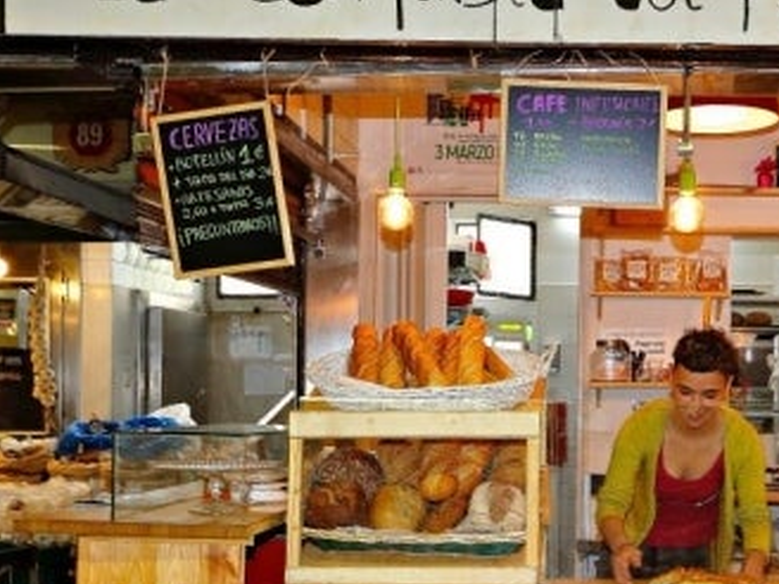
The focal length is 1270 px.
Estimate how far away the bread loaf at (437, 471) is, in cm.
380.7
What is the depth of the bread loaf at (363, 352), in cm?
372.7
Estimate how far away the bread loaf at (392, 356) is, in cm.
370.3
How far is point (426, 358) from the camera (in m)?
3.72
